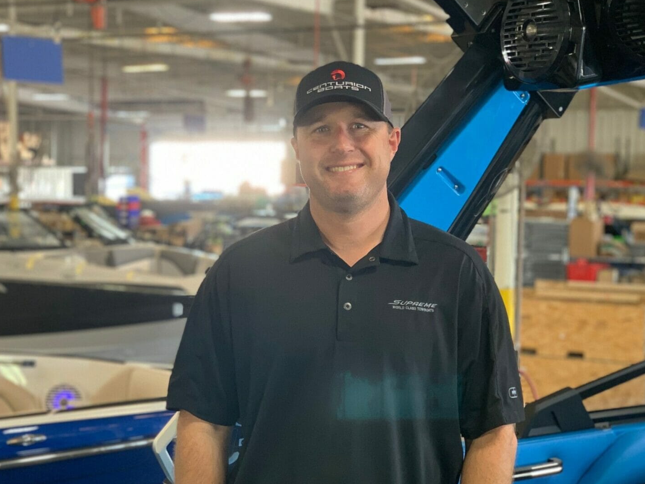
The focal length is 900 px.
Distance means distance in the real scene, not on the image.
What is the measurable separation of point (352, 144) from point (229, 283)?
1.08 feet

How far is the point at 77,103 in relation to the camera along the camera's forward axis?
34.0 m

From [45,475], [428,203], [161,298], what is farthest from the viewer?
[161,298]

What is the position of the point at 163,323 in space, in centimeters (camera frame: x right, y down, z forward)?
(-103, 53, 579)

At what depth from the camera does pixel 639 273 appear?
10.7 meters

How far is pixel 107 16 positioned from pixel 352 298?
58.5ft

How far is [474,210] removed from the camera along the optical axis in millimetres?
2100

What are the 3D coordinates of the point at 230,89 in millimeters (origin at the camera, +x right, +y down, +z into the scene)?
(-2940, -4894, 29054)

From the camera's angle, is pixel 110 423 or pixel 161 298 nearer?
pixel 110 423

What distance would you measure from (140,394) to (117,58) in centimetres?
2065

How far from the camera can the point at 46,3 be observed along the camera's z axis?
15616 millimetres

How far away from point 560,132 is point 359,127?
30.6 meters

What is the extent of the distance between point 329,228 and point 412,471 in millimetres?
449

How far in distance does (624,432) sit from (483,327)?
1104 millimetres

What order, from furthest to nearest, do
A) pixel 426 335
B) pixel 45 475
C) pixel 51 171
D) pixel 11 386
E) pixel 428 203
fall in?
pixel 51 171 → pixel 11 386 → pixel 45 475 → pixel 428 203 → pixel 426 335

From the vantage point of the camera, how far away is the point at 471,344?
159 cm

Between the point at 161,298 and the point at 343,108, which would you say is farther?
the point at 161,298

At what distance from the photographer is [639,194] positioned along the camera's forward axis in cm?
2436

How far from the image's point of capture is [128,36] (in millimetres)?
17415

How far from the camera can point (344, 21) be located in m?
16.5

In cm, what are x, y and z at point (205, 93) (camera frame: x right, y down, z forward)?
(-399, -508, 3097)

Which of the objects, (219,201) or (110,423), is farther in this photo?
(219,201)

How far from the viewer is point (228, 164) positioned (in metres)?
33.2
